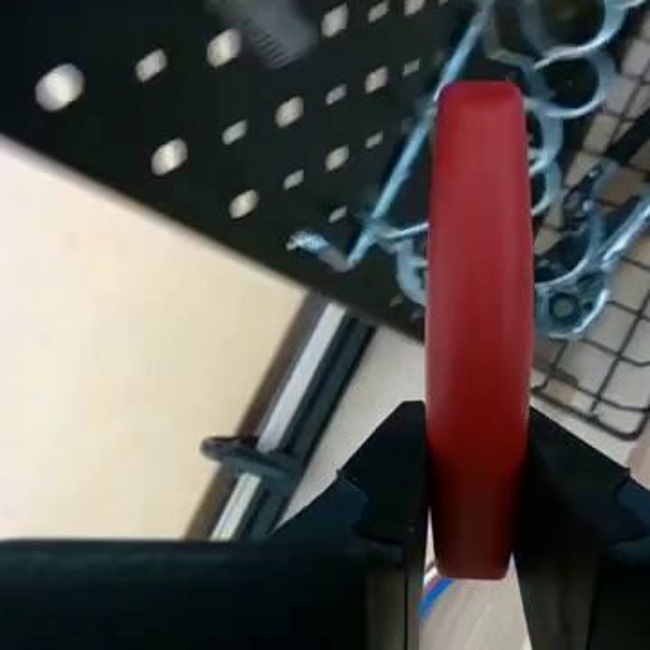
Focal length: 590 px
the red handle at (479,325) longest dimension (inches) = 2.9
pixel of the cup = cup not found
